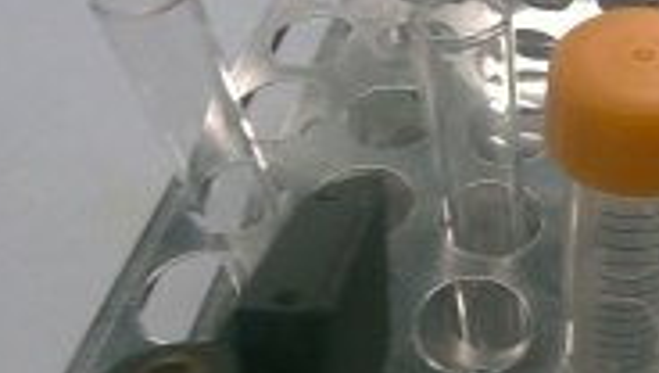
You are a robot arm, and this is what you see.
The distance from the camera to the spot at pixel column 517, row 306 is 12.5 cm.
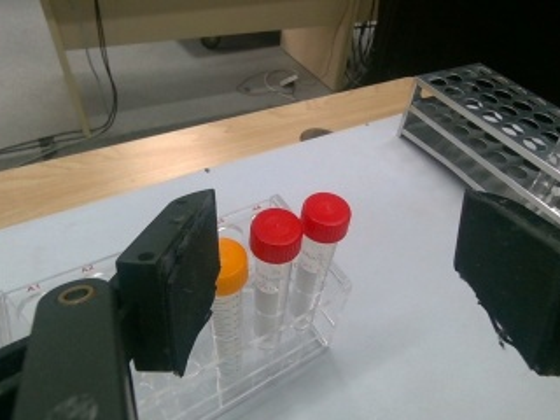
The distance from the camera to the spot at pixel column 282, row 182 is 36.2 cm.
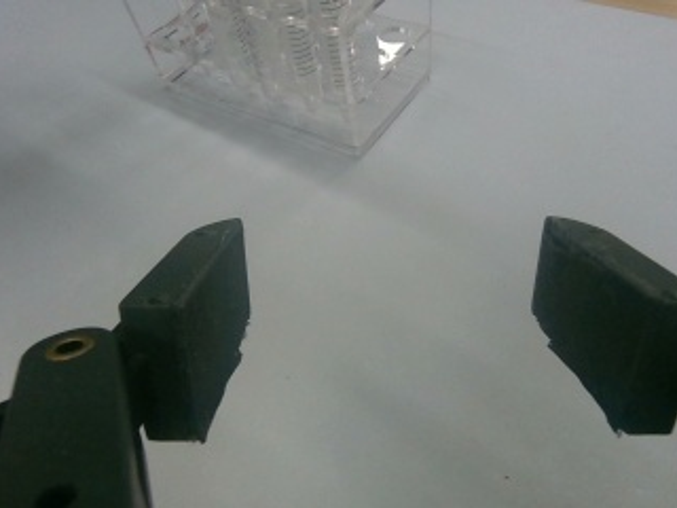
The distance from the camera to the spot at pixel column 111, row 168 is 26.4 cm.
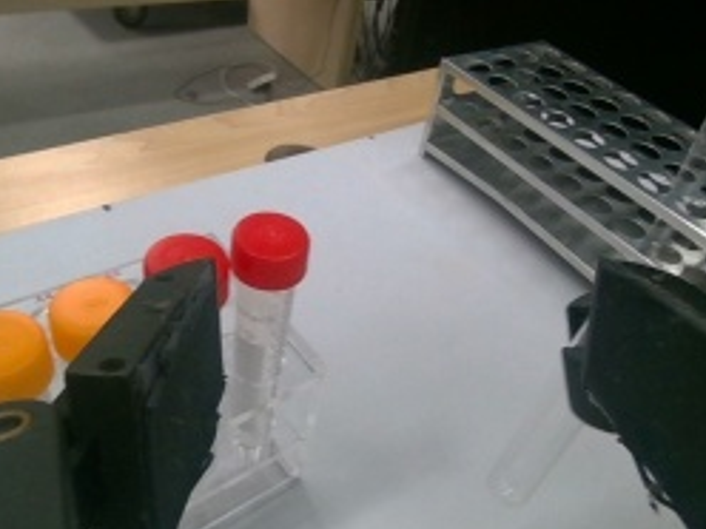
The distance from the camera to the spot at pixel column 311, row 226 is 37.5 cm.
